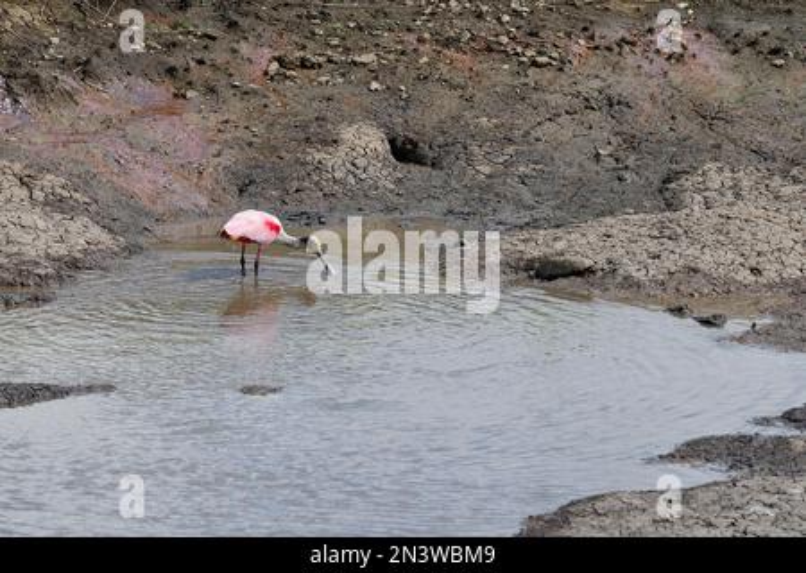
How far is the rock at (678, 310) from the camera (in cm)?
1542.2
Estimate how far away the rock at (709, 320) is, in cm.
1507.0
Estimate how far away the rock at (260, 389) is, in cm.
1247.7
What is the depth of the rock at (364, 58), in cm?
2182.8
